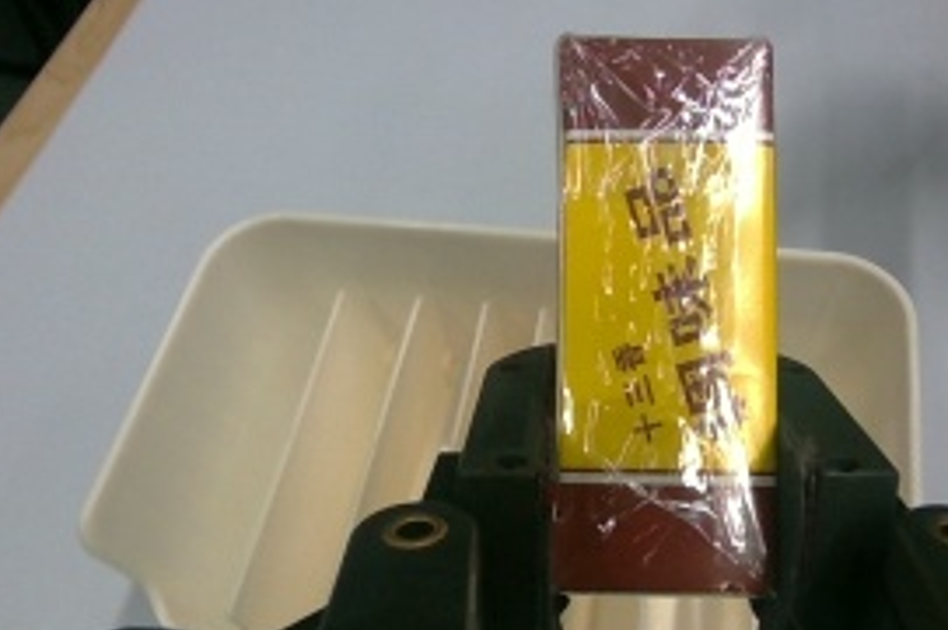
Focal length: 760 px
What's the yellow-and-maroon box at column 669, row 327's width? Give it in inches.

about 1.0 inches

what length is the yellow-and-maroon box at column 669, row 327
Give it in inches.

about 2.6 inches

What distance separates the yellow-and-maroon box at column 669, row 327 from the camera? Give it in inches.

about 3.5 inches

